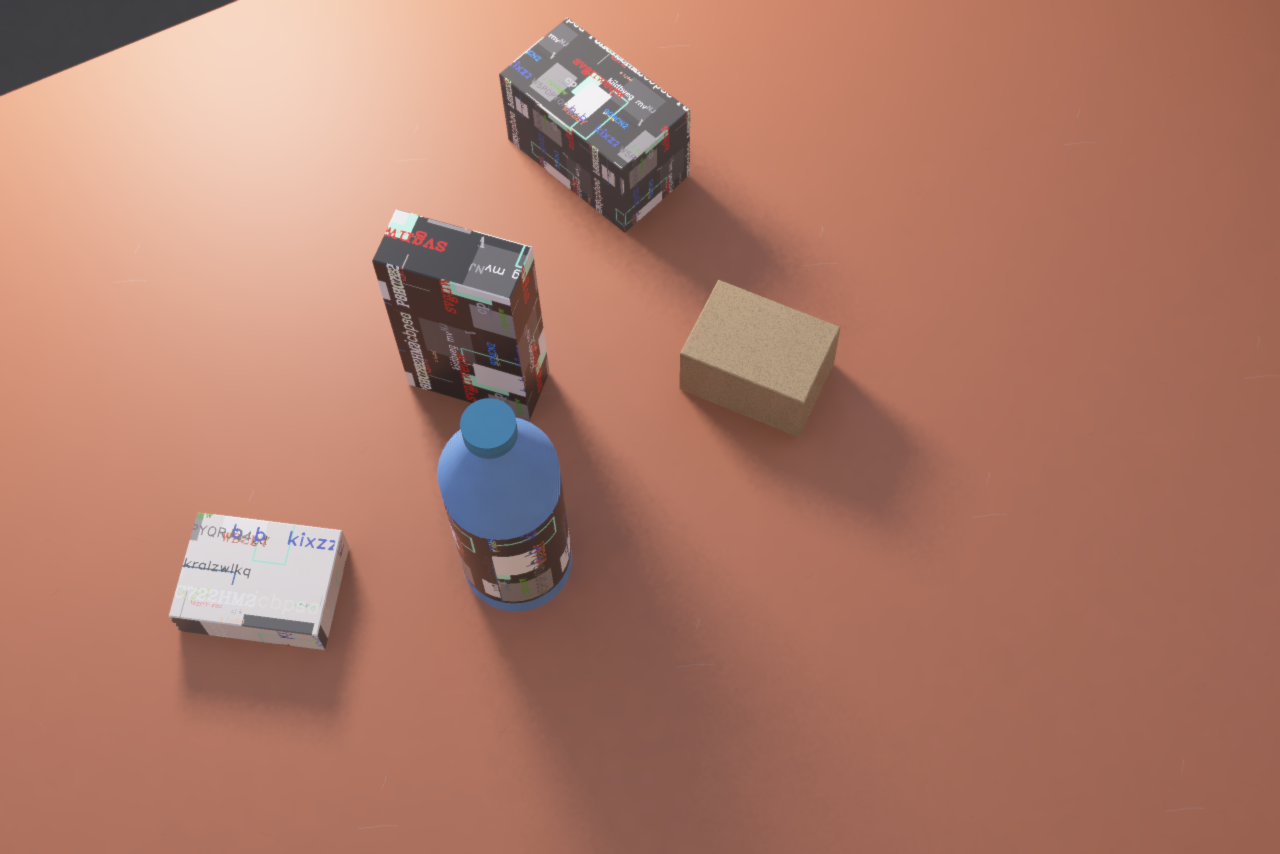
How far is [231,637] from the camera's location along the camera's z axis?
108.0 cm

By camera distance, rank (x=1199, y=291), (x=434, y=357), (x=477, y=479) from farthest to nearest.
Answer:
(x=1199, y=291)
(x=434, y=357)
(x=477, y=479)

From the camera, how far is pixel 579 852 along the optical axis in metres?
1.019

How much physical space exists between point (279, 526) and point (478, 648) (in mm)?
147

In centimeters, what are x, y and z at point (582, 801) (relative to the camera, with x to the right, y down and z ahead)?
(-3.4, 22.3, 103.2)

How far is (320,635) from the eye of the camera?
41.73 inches

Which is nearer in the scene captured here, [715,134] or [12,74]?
[715,134]

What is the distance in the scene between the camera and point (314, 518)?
3.664 ft

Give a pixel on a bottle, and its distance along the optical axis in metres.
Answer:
(506,507), 0.956 metres

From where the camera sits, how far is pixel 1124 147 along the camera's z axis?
123.3 cm

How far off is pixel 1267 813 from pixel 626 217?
0.559 m

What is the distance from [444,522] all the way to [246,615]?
13.8cm

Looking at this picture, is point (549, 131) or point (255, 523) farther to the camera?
point (549, 131)

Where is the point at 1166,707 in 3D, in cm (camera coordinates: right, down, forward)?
(32.0, 17.0, 105.1)

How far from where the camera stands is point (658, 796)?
103.2 centimetres

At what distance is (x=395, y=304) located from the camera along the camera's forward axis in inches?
41.67

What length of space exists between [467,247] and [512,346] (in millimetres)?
71

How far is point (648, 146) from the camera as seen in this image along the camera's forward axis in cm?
114.8
